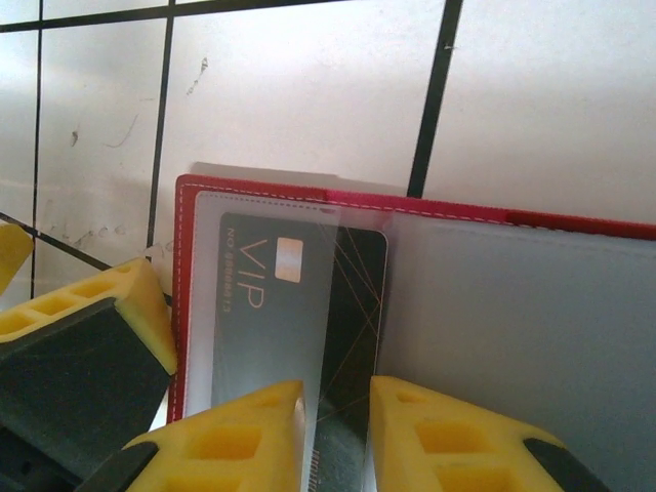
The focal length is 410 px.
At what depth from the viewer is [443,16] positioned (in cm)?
8.8

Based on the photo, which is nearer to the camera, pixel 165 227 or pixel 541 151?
pixel 541 151

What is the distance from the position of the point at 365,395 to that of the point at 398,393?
0.022 m

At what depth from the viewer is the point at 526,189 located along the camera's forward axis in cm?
8.1

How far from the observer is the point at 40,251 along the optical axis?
0.675 ft

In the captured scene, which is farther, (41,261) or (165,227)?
(41,261)

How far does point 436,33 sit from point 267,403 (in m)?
0.086

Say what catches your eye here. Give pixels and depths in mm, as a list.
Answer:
- black credit card (308,308): 109 mm

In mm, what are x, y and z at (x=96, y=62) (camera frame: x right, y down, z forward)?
(-95, -78, 165)

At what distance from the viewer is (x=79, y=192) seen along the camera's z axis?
180 mm

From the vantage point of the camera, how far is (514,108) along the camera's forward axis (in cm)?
8.1

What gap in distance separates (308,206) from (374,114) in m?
0.028

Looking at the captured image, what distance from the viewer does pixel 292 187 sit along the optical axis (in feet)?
0.355

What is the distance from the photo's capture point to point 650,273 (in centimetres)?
6.9

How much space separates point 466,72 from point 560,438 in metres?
0.076

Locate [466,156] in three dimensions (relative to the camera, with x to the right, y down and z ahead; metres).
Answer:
(0.030, -0.020, 0.087)

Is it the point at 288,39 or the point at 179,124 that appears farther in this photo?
the point at 179,124

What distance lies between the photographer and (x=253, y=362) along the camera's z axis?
12.1 centimetres
